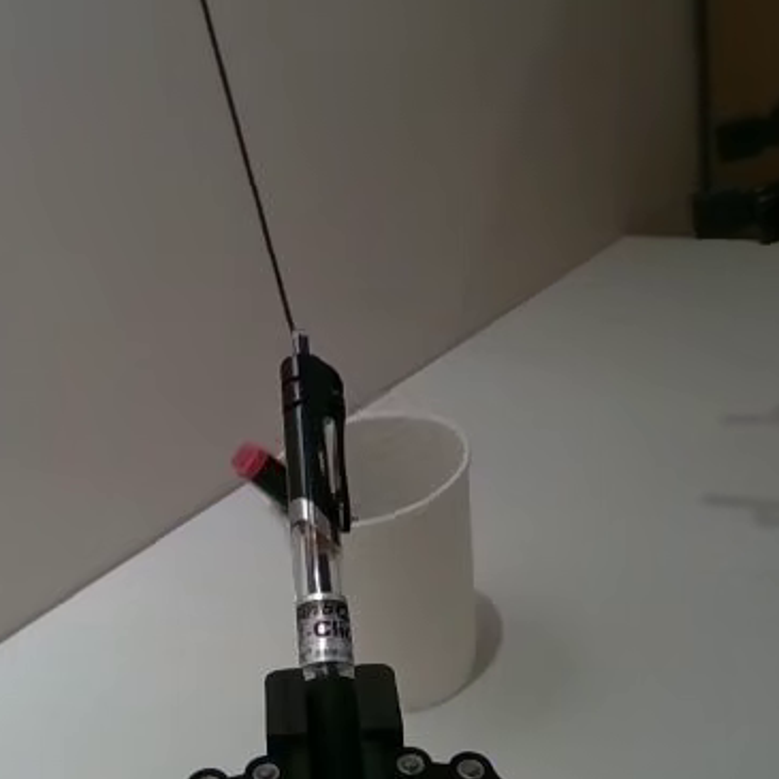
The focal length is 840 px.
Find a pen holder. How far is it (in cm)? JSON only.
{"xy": [406, 581], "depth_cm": 33.3}
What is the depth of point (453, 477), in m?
0.33
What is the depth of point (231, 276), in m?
0.56
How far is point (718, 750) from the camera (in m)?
0.33
